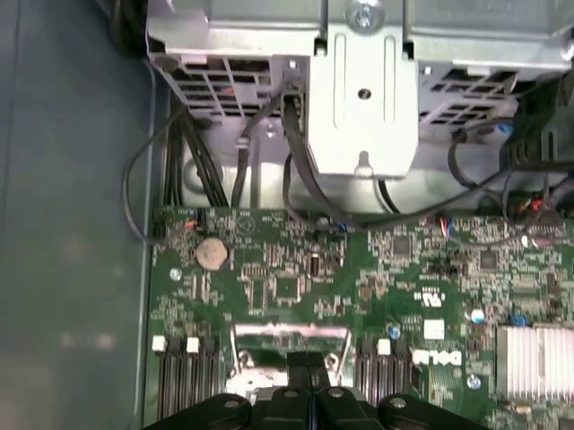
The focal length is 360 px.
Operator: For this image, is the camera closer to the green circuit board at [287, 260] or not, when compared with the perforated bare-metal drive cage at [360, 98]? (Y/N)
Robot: N
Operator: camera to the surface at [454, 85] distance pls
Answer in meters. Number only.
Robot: 0.183
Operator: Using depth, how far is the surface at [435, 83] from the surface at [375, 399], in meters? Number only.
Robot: 0.189
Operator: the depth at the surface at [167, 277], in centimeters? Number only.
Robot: 23.0
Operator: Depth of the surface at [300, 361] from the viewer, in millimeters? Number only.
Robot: 143
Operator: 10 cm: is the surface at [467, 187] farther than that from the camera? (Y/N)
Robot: Y
